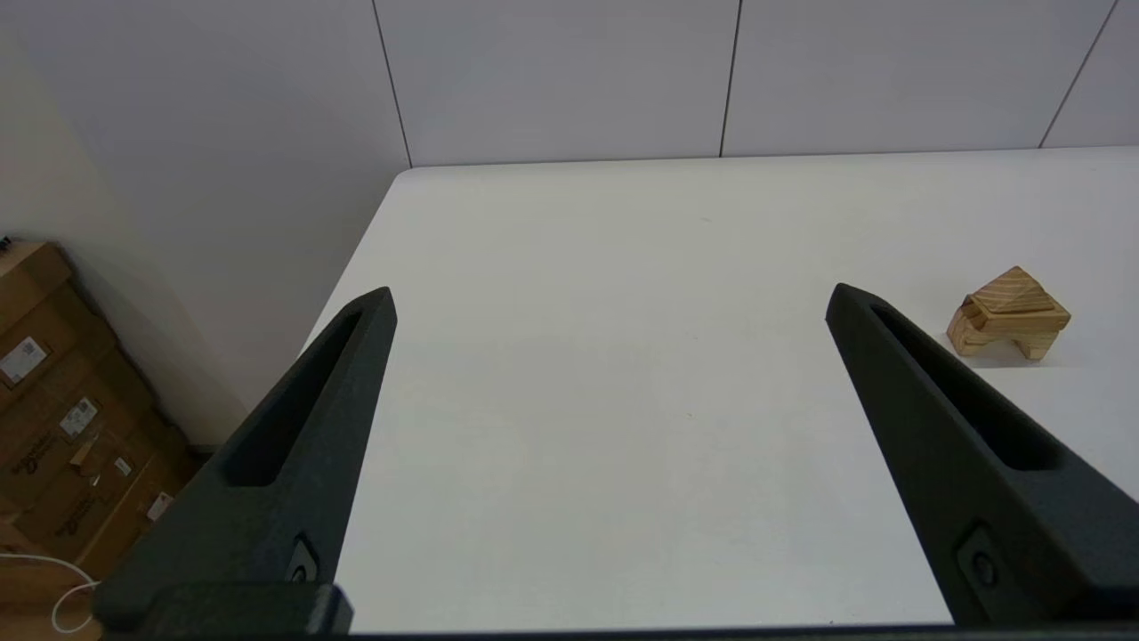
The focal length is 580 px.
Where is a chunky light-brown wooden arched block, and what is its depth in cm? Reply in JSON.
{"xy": [999, 330], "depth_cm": 42.8}
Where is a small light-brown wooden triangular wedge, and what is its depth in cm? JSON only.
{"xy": [1013, 289], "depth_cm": 42.8}
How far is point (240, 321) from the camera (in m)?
0.920
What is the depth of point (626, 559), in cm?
33.4
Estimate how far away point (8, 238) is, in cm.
89.5
